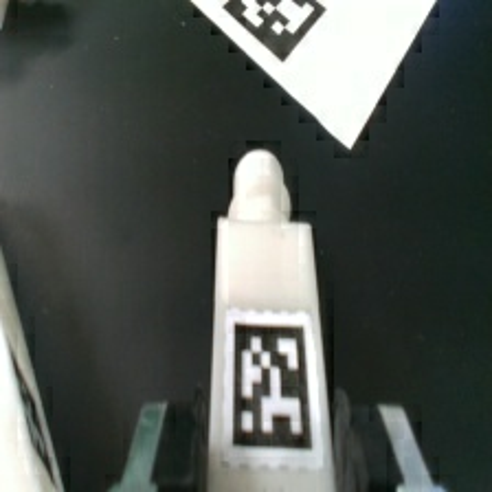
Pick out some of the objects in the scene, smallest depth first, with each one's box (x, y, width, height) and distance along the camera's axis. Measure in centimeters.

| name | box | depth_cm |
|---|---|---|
| white object | [206, 152, 128, 340] | 8.1 |
| white object | [191, 0, 244, 147] | 20.2 |

